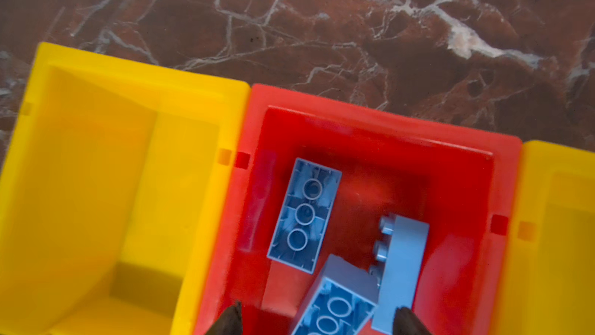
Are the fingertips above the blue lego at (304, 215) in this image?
no
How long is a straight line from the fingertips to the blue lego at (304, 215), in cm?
7.2 cm
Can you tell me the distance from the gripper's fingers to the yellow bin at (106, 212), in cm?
17.6 cm
